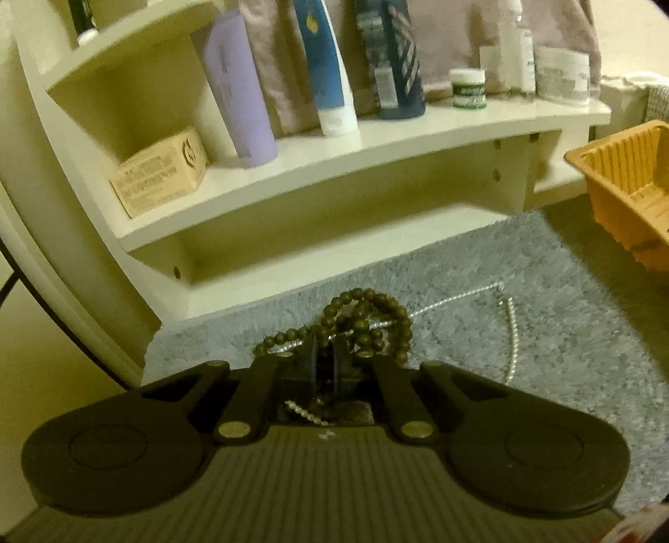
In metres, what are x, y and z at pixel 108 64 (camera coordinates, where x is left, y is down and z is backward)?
(0.147, -0.134, -0.137)

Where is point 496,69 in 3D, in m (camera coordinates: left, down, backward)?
(-0.154, -0.178, -0.211)

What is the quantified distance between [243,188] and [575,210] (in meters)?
0.284

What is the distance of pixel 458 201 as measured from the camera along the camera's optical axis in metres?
0.282

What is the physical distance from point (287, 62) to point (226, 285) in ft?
0.628

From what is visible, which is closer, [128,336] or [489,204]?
[489,204]

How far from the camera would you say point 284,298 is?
0.228 metres

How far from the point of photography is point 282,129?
0.229 metres

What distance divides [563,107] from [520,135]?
6.6 cm

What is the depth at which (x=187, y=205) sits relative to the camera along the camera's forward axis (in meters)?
0.181

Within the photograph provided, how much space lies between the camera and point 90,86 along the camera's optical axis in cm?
14.4

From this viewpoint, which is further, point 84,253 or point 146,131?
point 84,253

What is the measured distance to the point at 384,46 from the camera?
0.173 m

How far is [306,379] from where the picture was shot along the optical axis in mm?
94

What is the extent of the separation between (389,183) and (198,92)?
192 mm

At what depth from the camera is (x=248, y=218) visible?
28.9 centimetres

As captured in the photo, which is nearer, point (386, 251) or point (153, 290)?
point (153, 290)

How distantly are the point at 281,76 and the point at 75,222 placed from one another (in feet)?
0.821

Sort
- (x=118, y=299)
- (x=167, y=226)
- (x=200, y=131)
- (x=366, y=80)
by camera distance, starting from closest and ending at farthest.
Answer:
(x=167, y=226) → (x=366, y=80) → (x=200, y=131) → (x=118, y=299)

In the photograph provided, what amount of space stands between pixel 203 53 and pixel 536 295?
0.871 ft

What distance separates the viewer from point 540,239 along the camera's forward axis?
20.7cm

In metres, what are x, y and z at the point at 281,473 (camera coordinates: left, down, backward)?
(0.008, 0.037, -0.047)

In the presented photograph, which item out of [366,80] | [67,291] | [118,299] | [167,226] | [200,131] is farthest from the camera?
[118,299]
